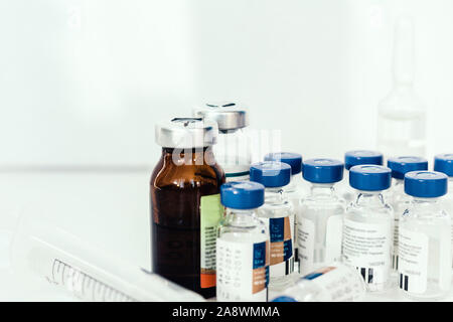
Operator: Using depth, how far is the blue rubber stopper cap at pixel 242,195 from the silver metal cap at pixel 186,133 in inches? Roughly is fine.
Robot: 1 inch
Operator: Measure the brown glass medicine bottle for me, longest side. (Unit: inches) Roughly is fine.
Robot: 2 inches
Operator: How much jaw opening does the brown glass medicine bottle require in inches? Roughly is fine.
Robot: 1 inch
Operator: Before the grasp: does the glass vial with blue cap at pixel 425,237 fit within a 1.1 inches grip aperture? True or false?
Robot: true
